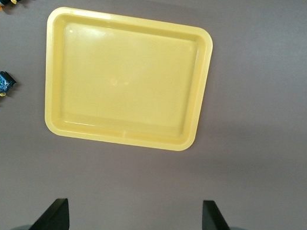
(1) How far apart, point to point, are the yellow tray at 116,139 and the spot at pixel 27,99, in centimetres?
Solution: The distance is about 22.3 centimetres.
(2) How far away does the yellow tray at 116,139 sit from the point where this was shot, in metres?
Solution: I'd estimate 0.509 metres.
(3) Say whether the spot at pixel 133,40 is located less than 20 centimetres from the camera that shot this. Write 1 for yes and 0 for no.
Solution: 0
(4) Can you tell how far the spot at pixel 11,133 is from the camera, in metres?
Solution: It's 0.532 metres away.
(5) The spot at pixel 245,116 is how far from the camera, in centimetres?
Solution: That's 52.7 centimetres.
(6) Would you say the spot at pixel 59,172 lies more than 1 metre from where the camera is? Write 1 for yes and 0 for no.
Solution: 0
